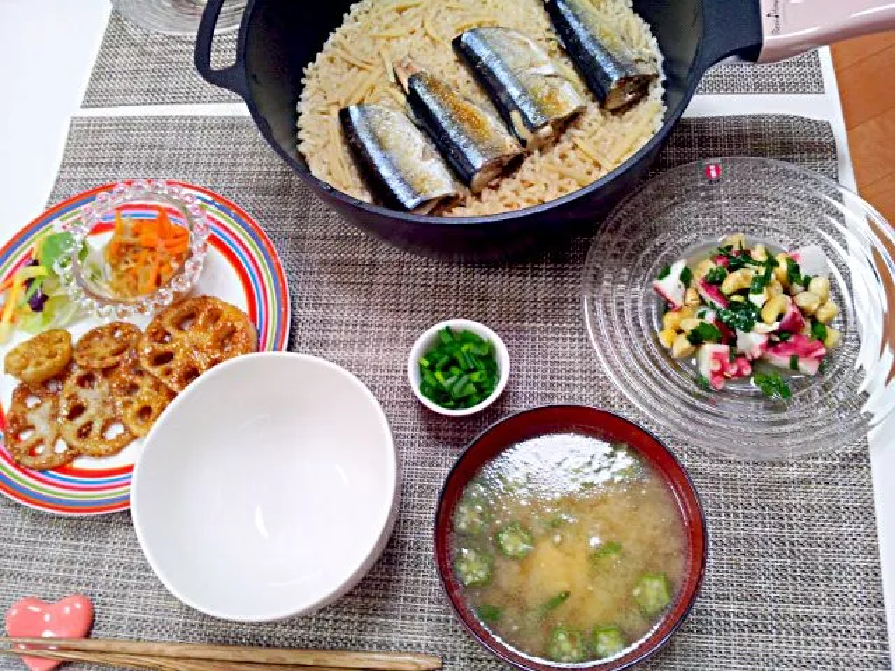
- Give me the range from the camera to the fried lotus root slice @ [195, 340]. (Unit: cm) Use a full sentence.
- The distance from the camera to the fried lotus root slice @ [195, 340] is 55.9 centimeters.
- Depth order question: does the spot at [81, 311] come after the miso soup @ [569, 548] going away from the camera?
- yes
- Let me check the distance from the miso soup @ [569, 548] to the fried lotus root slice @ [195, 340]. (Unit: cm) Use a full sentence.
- In the real scene, the miso soup @ [569, 548] and the fried lotus root slice @ [195, 340] are separated by 20.0 centimeters, point to point.
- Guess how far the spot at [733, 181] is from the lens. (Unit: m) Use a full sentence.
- The depth of the spot at [733, 181] is 0.566 meters.
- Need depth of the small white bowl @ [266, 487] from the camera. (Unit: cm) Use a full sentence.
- From the lens, the small white bowl @ [266, 487] is about 53.7 centimeters away.
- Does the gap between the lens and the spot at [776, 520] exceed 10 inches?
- yes
